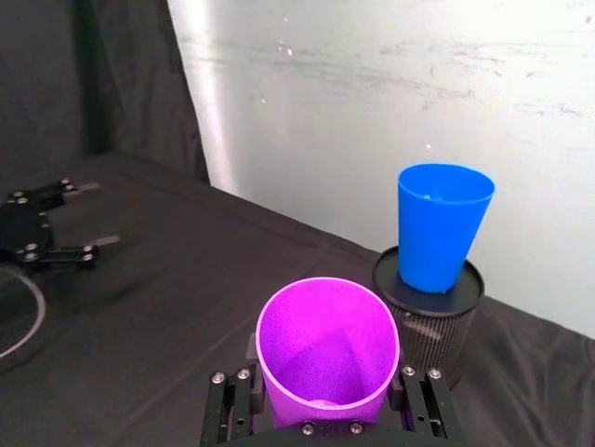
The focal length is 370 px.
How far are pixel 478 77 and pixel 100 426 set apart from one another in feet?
2.15

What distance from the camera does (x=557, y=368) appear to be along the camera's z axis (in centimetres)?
32.3

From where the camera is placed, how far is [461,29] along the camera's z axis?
556mm

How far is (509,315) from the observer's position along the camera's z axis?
1.239ft

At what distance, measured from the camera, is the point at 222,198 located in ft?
1.98

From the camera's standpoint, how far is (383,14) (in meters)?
0.61

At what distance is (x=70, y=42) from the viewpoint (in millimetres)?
707

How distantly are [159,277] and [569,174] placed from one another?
610 mm

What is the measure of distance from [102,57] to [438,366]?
84.4 cm

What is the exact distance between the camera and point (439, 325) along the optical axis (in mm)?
258

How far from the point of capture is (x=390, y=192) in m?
0.77

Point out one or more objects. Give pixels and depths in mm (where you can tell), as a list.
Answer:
- purple cup [327, 349]
- blue cup [439, 226]: 236 mm

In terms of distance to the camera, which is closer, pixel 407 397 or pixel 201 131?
pixel 407 397

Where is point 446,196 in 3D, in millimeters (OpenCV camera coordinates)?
(118, -21, 287)

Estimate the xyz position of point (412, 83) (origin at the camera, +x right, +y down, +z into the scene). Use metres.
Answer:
(0.202, -0.246, 0.638)

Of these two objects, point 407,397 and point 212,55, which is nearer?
point 407,397

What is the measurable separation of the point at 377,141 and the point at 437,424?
661mm
